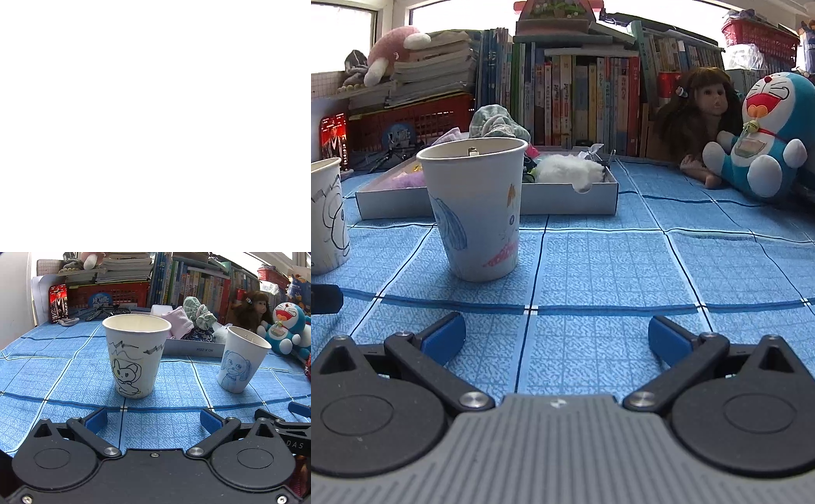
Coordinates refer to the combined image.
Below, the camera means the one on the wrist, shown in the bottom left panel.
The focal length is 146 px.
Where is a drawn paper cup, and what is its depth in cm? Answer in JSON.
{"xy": [134, 355], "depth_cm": 13.8}
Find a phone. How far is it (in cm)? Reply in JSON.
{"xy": [58, 303], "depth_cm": 41.7}
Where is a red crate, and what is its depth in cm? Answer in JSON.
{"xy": [126, 290], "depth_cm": 48.7}
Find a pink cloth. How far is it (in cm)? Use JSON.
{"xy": [179, 320], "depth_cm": 28.7}
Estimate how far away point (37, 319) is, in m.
0.364
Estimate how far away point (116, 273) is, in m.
0.438
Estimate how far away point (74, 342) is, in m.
0.291
